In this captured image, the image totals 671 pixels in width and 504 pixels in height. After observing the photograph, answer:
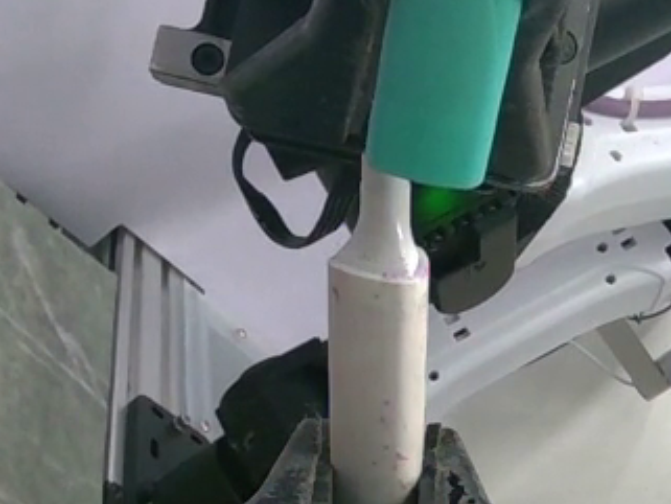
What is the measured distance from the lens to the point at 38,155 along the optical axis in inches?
27.81

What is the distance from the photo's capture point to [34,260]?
2.043 feet

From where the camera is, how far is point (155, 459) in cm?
56.2

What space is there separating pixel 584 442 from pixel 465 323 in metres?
0.89

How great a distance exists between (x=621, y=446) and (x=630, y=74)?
3.693 ft

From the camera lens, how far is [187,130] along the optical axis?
714 millimetres

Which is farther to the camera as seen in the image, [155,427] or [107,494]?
[155,427]

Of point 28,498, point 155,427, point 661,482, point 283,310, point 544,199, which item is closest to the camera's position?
point 544,199

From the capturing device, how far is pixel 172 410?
0.63 metres

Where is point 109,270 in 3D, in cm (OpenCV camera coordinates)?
(-16.7, 1.6, 69.7)

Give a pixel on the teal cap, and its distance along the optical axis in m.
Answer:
(454,15), 0.085 m

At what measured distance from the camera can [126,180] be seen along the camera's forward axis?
72.9 cm

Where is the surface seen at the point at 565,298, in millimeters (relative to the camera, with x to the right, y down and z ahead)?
(122, 24, 468)

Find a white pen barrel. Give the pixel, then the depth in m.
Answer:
[381, 352], 0.107 m

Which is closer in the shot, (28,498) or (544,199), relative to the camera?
(544,199)

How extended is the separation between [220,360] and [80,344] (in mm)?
164

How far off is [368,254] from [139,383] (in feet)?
1.77

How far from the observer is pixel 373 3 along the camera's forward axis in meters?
0.09

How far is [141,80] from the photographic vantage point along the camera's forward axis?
2.255 feet
